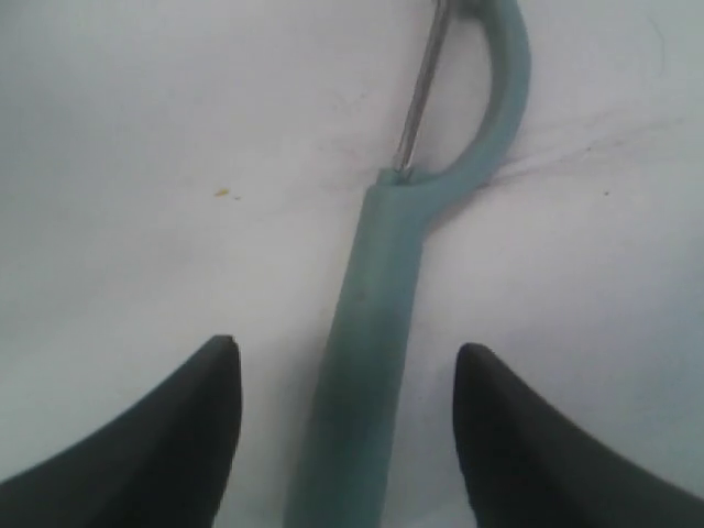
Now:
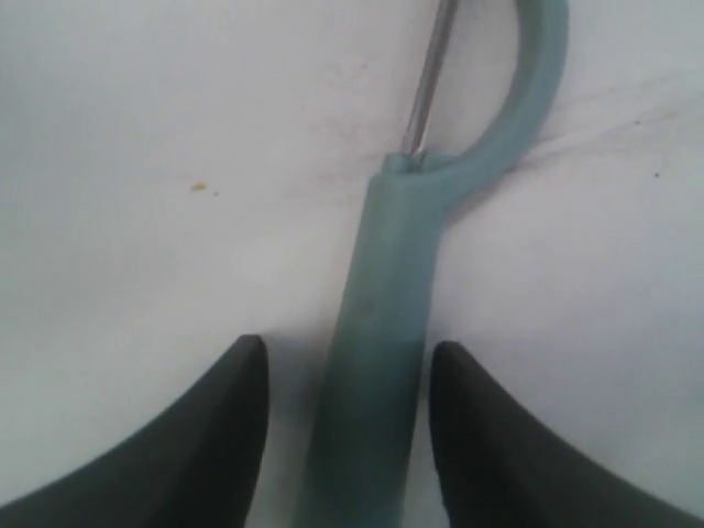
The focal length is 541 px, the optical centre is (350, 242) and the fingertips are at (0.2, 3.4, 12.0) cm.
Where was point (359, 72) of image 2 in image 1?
[359, 100]
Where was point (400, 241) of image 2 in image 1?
[389, 241]
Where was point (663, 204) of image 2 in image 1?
[614, 216]
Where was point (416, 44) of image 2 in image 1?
[407, 78]
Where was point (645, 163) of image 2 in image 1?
[598, 182]
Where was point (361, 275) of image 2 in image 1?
[355, 270]
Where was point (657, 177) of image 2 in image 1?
[607, 195]
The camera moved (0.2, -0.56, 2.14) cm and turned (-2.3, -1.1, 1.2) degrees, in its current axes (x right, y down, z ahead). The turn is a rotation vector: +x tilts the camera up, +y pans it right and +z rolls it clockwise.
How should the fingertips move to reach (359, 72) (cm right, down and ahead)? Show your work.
Match in image 1: (359, 100)
Lens distortion: small
With the camera's turn undone = (359, 100) rotated by (2.3, 1.1, -1.2) degrees = (366, 76)
Shift in x = 366 - 359 = 7 px, too small to triangulate
Depth ~ 12.1 cm
Right of the camera = (x - centre x) * depth / focal length = (359 - 350) * 12.1 / 541 = 0.2 cm
Down from the camera = (y - centre y) * depth / focal length = (72 - 242) * 12.1 / 541 = -3.8 cm
From the fingertips = (right, down, depth) - fingertips = (0.2, -3.8, 12.1) - (0.2, 3.4, 12.0) = (0.0, -7.2, 0.1) cm
If I closed now, would that point be between the fingertips? no
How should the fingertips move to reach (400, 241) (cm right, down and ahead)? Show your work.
Match in image 1: (389, 241)
Lens distortion: small
With the camera's turn undone = (389, 241) rotated by (2.3, 1.1, -1.2) degrees = (399, 218)
Shift in y = 218 - 241 = -23 px
Pixels from centre = 218 - 242 = -24 px
Depth = (focal length * move down - pixels from centre * move ahead) / shift = (541 * (-0.56) - (-24) * 2.14) / (-23) = (-302.96 - (-51.36)) / (-23) = -251.6 / (-23) = 10.9 cm
Right of the camera = (x - centre x) * depth / focal length = (400 - 350) * 10.9 / 541 = 1.0 cm
Down from the camera = (y - centre y) * depth / focal length = (241 - 242) * 10.9 / 541 = 0.0 cm
From the fingertips = (right, down, depth) - fingertips = (1.0, 0.0, 10.9) - (0.2, 3.4, 12.0) = (0.8, -3.4, -1.1) cm
If I closed now, would that point be between the fingertips? no
